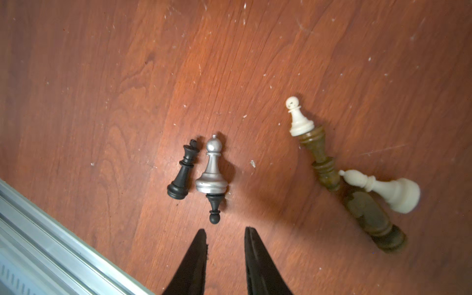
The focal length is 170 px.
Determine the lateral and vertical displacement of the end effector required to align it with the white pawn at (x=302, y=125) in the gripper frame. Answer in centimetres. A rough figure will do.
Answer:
5cm right, 5cm up
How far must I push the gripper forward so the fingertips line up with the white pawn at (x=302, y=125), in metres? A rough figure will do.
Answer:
0.04m
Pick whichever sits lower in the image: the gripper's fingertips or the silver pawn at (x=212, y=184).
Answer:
the gripper's fingertips
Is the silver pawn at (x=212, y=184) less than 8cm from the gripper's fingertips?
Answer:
yes
